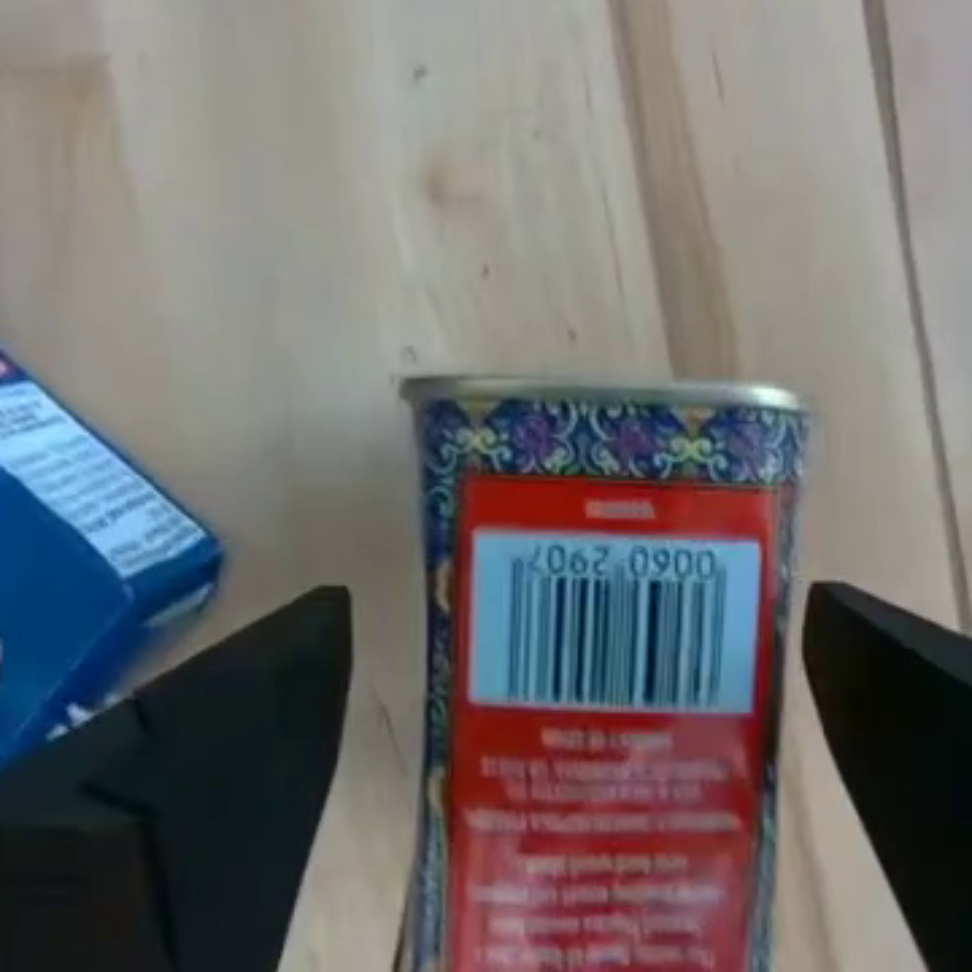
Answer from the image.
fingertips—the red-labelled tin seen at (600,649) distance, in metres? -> 0.017 m
